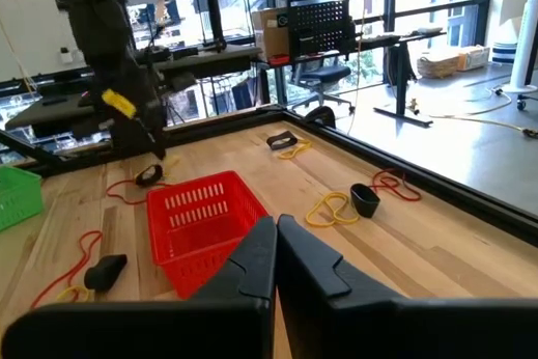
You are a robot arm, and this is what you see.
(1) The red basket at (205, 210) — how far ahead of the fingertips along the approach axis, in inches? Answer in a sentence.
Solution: The forward distance from the fingertips along the gripper's axis to the red basket at (205, 210) is 11.6 inches.
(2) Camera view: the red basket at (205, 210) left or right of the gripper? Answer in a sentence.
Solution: The lateral correction needed for the red basket at (205, 210) is to the left.
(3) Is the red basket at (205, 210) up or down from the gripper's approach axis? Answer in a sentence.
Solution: For pointing at the red basket at (205, 210), the required vertical shift in the end effector's frame is down.
